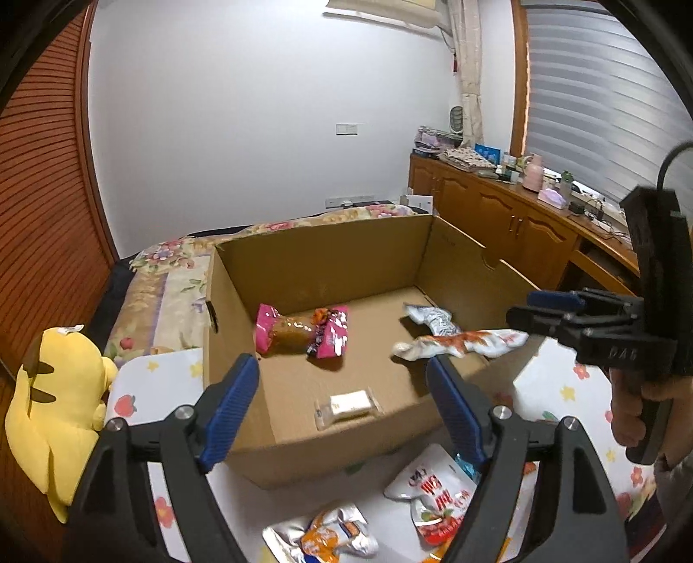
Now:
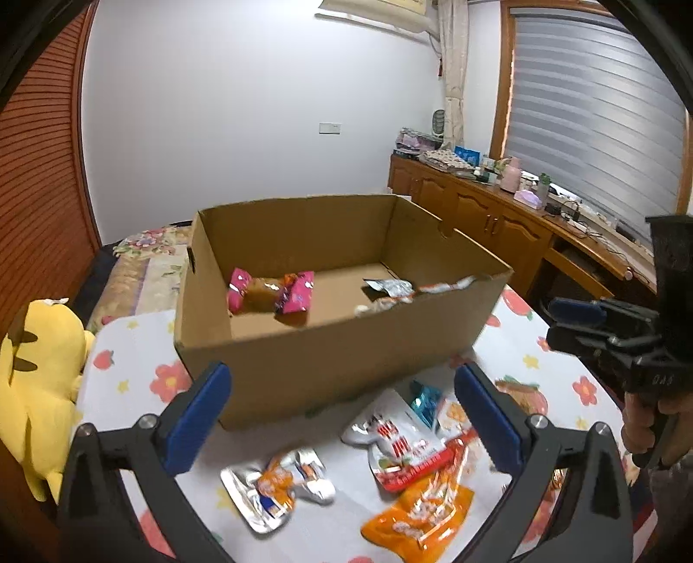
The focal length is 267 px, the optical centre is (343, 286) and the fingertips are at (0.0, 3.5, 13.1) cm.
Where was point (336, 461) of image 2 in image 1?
[378, 515]
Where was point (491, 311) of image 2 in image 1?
[537, 349]
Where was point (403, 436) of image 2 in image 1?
[446, 490]
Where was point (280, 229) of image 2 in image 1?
[308, 259]
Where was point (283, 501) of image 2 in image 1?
[327, 558]
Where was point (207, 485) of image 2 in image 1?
[249, 543]
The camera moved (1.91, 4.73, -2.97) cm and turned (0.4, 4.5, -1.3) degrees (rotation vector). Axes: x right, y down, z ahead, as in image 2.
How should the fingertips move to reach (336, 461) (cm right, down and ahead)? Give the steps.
Match in image 1: (378, 515)
Lens distortion: too large to triangulate
Depth by eye ≈ 19.1 cm
Right of the camera ≈ -0.7 cm
Down from the camera ≈ 14.9 cm
Offset = (right, down, depth) − fingertips = (-0.7, 14.9, 19.1) − (0.0, 3.5, 13.1) = (-0.7, 11.4, 6.0) cm
Between the fingers? no
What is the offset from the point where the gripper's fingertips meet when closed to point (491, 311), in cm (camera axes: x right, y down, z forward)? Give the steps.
Match in image 1: (537, 349)
Lens distortion: too large to triangulate
Depth by eye ≈ 26.7 cm
Right of the camera ≈ 16.6 cm
Down from the camera ≈ 2.8 cm
Offset = (right, down, depth) − fingertips = (16.6, 2.8, 26.7) − (0.0, 3.5, 13.1) = (16.6, -0.7, 13.6) cm
Between the fingers? no
